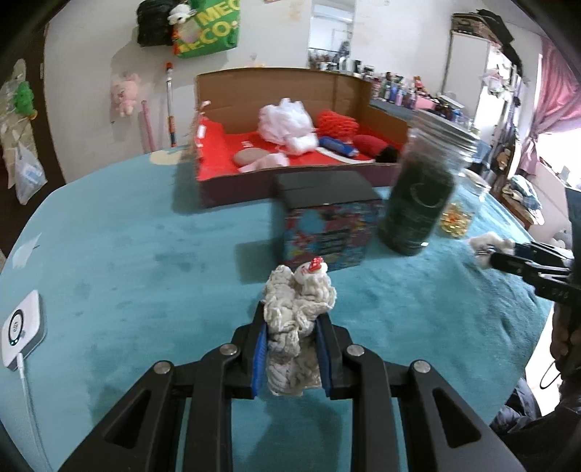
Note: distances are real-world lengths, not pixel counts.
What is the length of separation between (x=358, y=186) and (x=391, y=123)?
33.0cm

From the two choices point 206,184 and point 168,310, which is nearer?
point 168,310

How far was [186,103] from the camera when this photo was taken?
37.96 inches

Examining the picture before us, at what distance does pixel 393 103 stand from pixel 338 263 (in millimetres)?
1525

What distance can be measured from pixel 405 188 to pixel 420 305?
9.5cm

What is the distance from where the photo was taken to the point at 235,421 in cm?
9.2

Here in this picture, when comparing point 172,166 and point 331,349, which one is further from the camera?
point 172,166

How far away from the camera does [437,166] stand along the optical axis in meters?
0.13

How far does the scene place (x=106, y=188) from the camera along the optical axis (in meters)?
0.25

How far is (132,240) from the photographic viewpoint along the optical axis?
0.18m

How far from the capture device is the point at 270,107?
31.4 centimetres

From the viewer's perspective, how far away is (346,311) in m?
0.15

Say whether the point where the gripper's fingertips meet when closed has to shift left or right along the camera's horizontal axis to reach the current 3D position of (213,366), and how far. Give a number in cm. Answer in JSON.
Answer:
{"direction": "left", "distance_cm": 2.6}

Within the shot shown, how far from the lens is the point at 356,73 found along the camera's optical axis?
100.1 cm

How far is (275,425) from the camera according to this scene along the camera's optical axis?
9.3 cm

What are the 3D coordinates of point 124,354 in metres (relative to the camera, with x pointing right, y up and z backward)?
(-0.112, -0.069, -0.107)

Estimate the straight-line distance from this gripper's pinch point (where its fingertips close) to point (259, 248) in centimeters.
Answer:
7.0

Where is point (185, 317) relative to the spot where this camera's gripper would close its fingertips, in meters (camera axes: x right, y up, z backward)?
(-0.071, -0.010, -0.004)

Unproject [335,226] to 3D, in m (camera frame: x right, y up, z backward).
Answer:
(0.028, 0.016, -0.136)

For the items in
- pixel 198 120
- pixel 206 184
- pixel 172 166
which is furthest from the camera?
pixel 172 166

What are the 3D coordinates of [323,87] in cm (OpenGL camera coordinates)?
(6.7, 34.2, -36.7)

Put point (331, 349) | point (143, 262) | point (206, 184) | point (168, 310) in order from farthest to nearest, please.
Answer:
point (206, 184), point (143, 262), point (168, 310), point (331, 349)

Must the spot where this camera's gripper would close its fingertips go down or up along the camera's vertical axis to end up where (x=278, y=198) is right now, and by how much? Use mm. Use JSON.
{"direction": "up", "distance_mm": 67}

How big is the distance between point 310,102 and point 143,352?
48.7 centimetres

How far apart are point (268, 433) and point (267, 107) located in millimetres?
409

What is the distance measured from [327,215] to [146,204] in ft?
0.72
